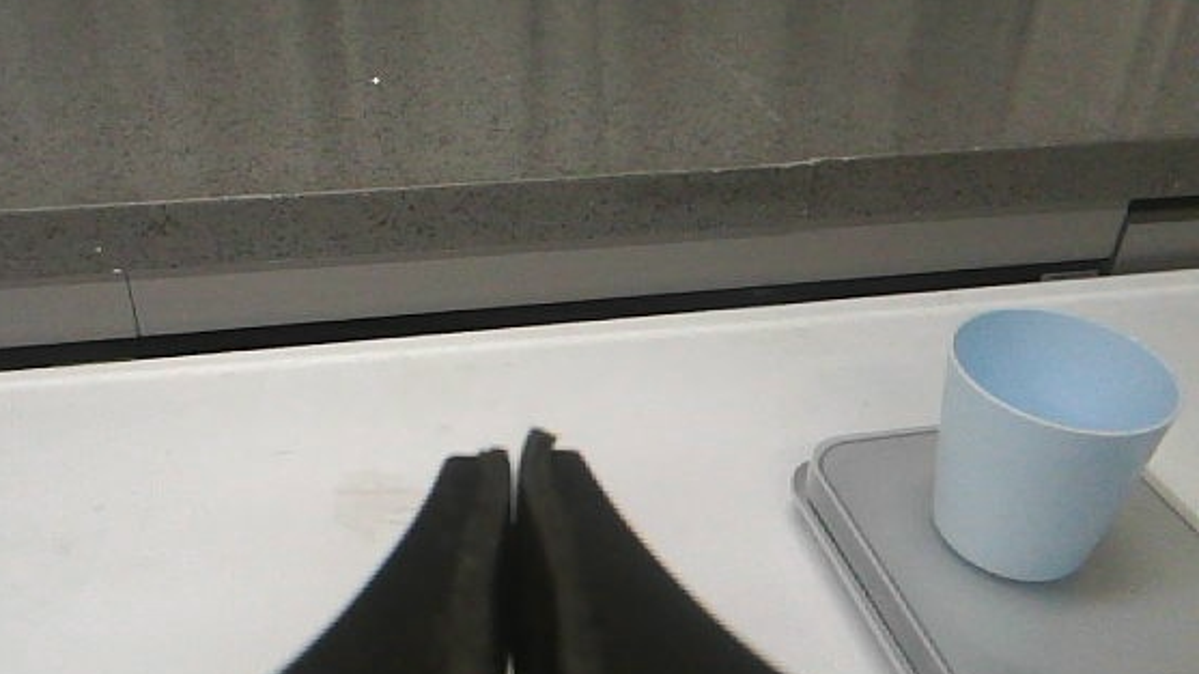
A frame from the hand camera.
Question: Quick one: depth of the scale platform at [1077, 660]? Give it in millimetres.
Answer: Around 374 mm.

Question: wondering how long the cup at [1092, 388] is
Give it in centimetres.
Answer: around 10.1 cm

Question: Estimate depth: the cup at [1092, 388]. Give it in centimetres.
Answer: 39.8 cm, roughly.

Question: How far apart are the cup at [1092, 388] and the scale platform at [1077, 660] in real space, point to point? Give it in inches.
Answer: They're about 3.8 in apart.

